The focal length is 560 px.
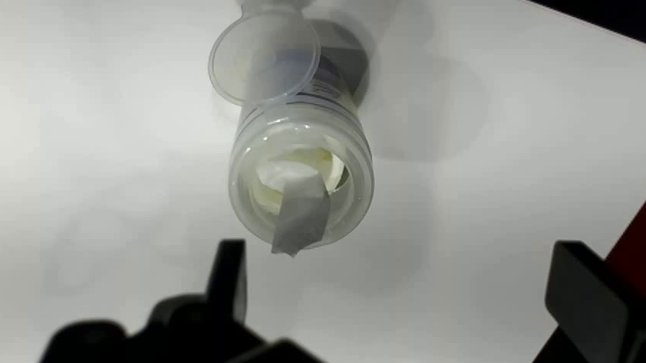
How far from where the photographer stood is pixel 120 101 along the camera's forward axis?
59.4 centimetres

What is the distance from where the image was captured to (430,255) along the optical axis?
715mm

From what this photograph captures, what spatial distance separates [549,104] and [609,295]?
0.542 metres

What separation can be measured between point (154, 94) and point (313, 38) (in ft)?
0.811

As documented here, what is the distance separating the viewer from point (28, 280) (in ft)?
2.249

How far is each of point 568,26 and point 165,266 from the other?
52.7cm

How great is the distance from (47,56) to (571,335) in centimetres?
57.0

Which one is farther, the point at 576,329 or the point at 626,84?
the point at 626,84

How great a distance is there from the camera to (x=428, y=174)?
66.2cm

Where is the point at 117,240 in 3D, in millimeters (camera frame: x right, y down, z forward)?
(-250, 73, 671)

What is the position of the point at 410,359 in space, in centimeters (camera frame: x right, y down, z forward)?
(12.3, 25.1, 79.4)

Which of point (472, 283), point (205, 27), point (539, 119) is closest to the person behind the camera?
point (205, 27)

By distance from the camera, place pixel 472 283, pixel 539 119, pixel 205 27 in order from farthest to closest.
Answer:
pixel 472 283, pixel 539 119, pixel 205 27

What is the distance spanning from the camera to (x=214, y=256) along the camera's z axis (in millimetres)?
689

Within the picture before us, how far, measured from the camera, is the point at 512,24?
1.933ft

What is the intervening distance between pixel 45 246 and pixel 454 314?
20.94 inches

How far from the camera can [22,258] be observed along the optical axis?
2.203 feet

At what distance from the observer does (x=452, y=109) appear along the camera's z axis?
0.627 metres

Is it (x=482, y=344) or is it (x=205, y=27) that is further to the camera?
(x=482, y=344)

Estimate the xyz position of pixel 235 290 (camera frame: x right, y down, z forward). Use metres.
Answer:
(-0.020, 0.025, 0.129)

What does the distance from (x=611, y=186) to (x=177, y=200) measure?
0.510 metres

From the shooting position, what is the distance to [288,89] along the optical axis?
0.415m
